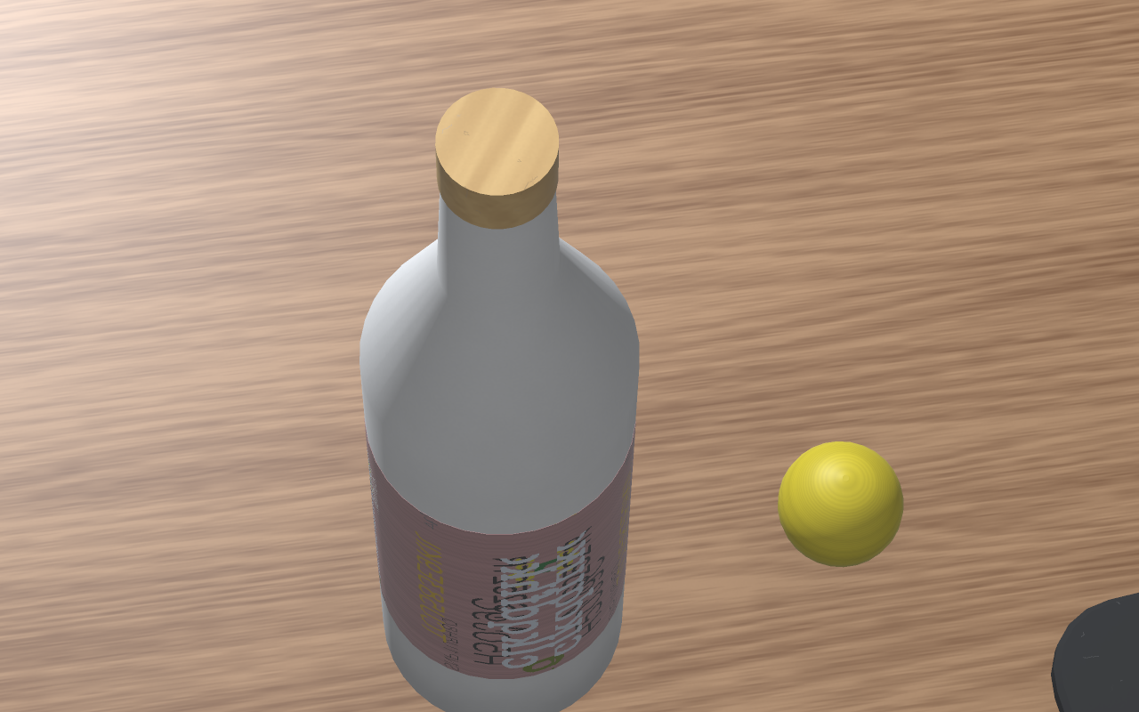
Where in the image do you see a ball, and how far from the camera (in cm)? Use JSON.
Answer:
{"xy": [840, 504], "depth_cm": 110.2}

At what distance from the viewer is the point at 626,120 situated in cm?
120.6

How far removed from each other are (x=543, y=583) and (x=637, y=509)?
5.33 inches

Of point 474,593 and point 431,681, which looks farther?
point 431,681

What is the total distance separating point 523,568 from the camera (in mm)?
997

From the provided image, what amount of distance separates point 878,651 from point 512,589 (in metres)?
0.162

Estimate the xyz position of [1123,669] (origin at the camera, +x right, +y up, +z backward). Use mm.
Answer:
(174, -98, -1109)

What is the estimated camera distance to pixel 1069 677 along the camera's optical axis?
3.633 feet

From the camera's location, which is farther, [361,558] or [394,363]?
[361,558]

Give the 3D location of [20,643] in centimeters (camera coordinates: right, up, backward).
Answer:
(-17.3, -9.1, -111.9)

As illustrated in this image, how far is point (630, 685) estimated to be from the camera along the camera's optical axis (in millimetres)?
1115

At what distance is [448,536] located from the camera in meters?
0.982

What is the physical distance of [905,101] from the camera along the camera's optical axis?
1.211 metres

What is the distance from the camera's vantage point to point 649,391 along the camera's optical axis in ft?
3.809

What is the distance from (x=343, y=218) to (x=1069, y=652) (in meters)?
0.282

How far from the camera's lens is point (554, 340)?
36.12 inches

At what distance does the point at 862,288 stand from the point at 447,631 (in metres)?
0.215

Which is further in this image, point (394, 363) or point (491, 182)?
point (394, 363)
